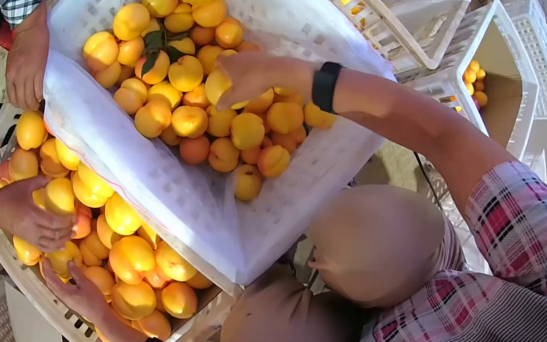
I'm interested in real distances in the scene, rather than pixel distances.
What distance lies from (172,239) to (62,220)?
185 mm

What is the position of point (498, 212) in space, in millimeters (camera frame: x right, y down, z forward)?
(170, 33, 130)

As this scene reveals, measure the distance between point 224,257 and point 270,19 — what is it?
39.9 centimetres

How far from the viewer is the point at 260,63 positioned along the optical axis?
0.297 metres

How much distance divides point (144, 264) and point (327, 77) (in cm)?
35.7

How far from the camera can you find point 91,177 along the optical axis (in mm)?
287

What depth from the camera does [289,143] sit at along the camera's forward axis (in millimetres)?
551

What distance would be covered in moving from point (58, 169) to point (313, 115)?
0.483 m

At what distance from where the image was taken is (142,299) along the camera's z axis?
0.321m

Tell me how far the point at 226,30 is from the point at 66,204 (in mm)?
450

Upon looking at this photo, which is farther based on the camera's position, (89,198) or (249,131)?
(249,131)

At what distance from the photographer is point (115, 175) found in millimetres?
260

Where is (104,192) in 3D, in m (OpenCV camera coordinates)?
(-0.243, 0.032, 0.303)

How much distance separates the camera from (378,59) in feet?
0.999

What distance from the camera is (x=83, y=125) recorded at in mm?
245

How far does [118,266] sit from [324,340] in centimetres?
29.7

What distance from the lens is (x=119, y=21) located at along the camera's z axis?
0.330 metres

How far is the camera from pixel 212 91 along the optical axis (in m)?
0.381

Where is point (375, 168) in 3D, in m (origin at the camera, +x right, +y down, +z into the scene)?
(0.295, -0.006, 0.686)
